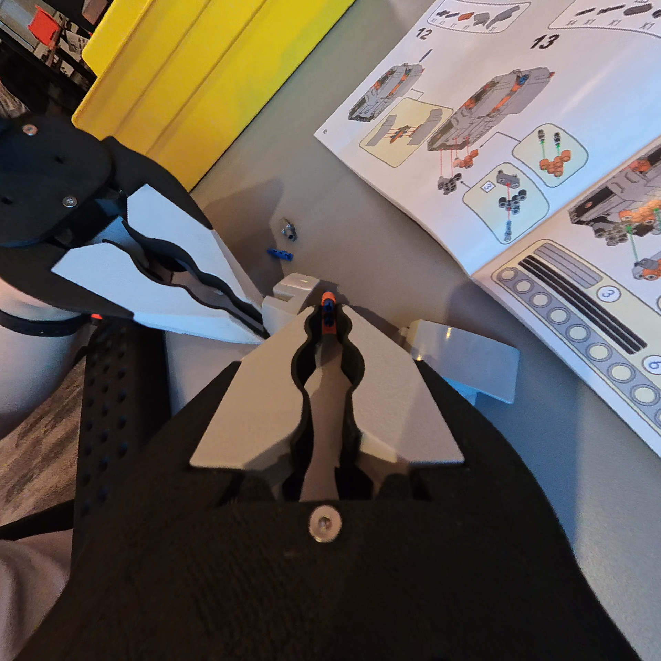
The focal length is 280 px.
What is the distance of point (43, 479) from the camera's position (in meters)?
1.753

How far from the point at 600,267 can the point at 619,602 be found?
0.345 feet

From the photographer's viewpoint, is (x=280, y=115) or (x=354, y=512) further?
(x=280, y=115)

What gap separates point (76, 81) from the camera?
14.539 ft

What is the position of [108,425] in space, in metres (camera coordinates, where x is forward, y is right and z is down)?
(0.214, -0.171, 0.074)

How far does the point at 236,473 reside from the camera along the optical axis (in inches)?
2.46

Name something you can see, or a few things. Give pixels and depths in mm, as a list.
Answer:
- yellow bin (200,71): 236 mm

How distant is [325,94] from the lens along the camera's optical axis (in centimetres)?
23.3

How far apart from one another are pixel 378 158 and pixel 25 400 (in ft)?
1.139

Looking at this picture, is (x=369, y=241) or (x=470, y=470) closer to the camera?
(x=470, y=470)

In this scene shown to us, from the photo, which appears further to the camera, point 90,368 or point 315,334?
point 90,368

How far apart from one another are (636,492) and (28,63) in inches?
161.70

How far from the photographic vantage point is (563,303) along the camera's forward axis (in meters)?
0.101

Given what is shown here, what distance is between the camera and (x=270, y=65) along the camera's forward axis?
0.837ft

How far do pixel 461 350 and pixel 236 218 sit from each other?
0.222m

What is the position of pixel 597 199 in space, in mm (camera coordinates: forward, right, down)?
(108, 104, -51)

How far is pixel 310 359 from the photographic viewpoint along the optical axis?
0.107 meters

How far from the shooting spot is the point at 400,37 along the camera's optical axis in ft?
0.672
